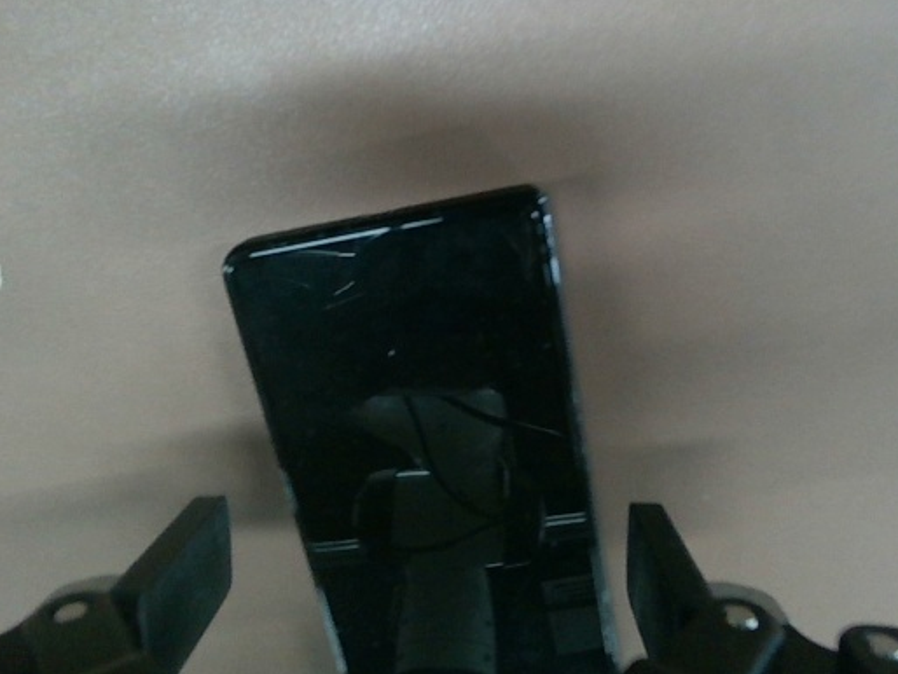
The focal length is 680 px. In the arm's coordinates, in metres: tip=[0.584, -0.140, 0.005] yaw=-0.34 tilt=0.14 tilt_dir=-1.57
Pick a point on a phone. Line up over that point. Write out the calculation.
Phone: at (402, 330)
Where the gripper would land: (435, 517)
Offset right in the image ~ -0.005 m
Offset up in the image ~ 0.050 m
Image right, in the arm's axes = (cos(yaw), sin(yaw)) = (cos(-0.34), sin(-0.34)) = (0.943, -0.333)
Image up, in the arm's axes = (-sin(yaw), cos(yaw)) = (0.333, 0.943)
Move = offset right * image right + offset up * image up = -0.005 * (0.943, -0.333) + 0.050 * (0.333, 0.943) = (0.012, 0.049) m
Target = tip + move = (0.584, -0.140) + (0.012, 0.049) = (0.596, -0.091) m
Length of the move = sqrt(0.012**2 + 0.049**2) = 0.050 m
Lined up to begin with (within 0.02 m)? 0.050 >= 0.02, so no
